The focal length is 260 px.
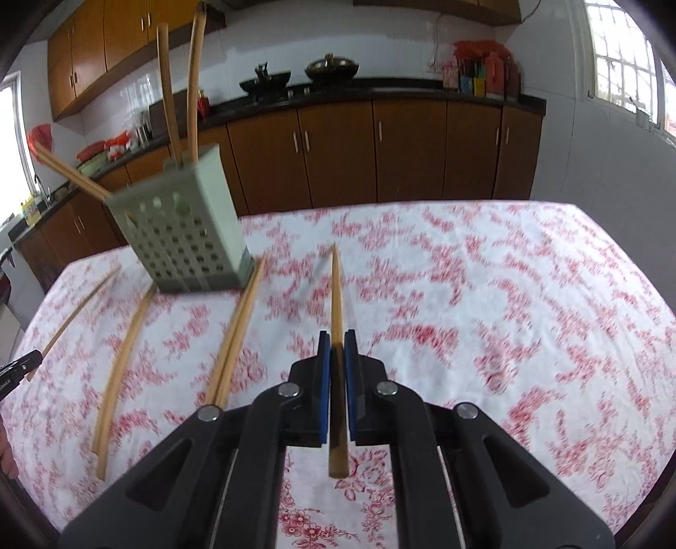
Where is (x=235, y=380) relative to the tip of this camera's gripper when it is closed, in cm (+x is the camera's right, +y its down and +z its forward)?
(-8.1, 4.7, 5.4)

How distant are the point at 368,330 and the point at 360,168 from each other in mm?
1268

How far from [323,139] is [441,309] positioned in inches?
48.01

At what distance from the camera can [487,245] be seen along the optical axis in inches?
11.17

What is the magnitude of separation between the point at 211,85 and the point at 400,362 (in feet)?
6.62

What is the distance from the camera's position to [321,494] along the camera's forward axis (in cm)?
11.7

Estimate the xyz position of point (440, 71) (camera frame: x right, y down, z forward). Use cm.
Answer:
(74.0, -146.8, 132.1)

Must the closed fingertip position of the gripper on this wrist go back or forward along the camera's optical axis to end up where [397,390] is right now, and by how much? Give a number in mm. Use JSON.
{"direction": "back", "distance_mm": 53}

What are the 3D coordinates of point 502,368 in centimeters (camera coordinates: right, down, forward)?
(13.0, 7.3, 16.4)

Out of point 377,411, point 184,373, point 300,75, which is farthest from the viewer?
point 300,75

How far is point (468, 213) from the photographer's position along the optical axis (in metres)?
0.34

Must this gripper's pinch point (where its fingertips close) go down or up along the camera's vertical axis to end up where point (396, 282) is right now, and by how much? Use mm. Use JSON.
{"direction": "up", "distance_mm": 30}

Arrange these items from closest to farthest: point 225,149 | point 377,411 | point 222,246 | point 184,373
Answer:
point 377,411 < point 184,373 < point 222,246 < point 225,149

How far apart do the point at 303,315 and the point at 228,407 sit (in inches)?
4.12

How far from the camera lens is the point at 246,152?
119.5 centimetres

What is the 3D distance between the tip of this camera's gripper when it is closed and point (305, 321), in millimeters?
100

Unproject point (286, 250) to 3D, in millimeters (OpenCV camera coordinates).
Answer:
(-61, -30, 308)

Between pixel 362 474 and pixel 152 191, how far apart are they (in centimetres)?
27.1

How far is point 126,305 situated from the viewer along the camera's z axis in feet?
0.85

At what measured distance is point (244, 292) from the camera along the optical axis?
0.25 metres

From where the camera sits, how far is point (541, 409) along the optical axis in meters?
0.13

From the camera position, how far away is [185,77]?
1.21m

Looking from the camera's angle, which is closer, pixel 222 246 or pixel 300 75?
pixel 222 246

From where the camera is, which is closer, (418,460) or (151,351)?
(418,460)

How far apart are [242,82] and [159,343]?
59.56 inches

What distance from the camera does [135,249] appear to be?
223mm

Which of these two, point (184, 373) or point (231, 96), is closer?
point (184, 373)
